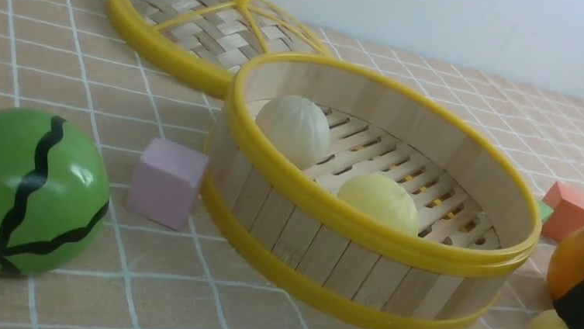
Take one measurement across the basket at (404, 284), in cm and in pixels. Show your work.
Physical size ≈ 19.5 cm
Edge pixels: (218, 118), (507, 279)
Size in pixels = √((507 − 218)² + (279 − 118)²) = 331 px
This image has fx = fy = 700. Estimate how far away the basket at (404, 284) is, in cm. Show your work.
Distance from the camera = focal length × physical size ÷ size in pixels = 700 × 19.5 ÷ 331 = 41.2 cm
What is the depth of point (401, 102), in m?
0.547
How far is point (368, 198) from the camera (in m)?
0.402
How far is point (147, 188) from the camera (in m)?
0.396
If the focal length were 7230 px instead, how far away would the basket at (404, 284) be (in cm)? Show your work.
Distance from the camera = focal length × physical size ÷ size in pixels = 7230 × 19.5 ÷ 331 = 425.9 cm
